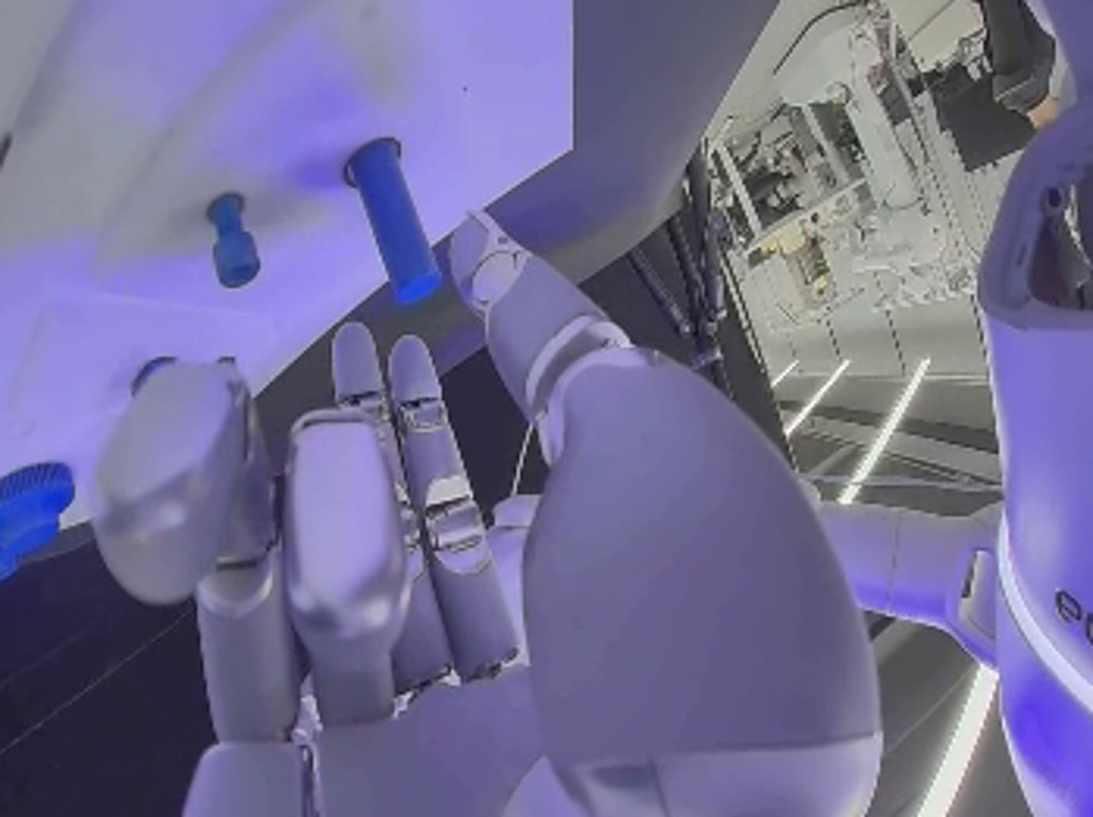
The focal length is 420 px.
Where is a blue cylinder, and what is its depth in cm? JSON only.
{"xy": [374, 167], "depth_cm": 11.9}
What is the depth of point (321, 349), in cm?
26.8
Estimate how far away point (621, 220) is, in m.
0.450
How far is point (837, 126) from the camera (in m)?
2.366
